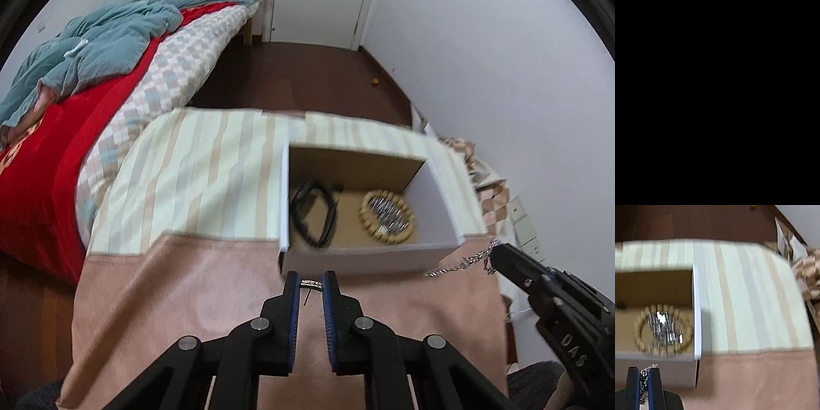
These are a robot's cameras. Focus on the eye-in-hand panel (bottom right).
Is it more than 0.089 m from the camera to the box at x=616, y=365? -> Yes.
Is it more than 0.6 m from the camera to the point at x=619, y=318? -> No.
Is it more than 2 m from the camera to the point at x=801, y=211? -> No.
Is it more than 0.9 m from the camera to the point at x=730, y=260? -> No.
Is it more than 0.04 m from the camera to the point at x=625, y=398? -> Yes.
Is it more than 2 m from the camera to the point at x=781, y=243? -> No.
